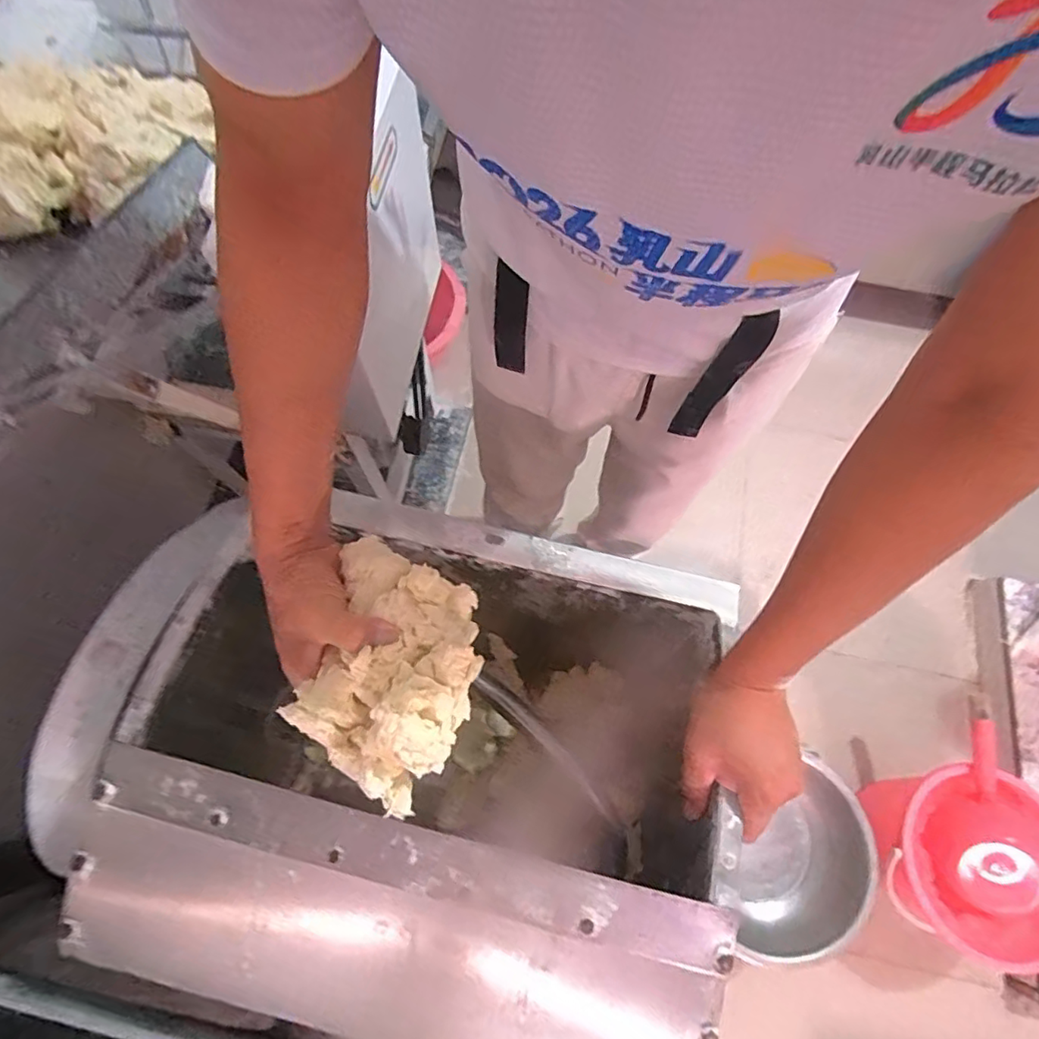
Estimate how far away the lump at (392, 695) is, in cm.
38.1
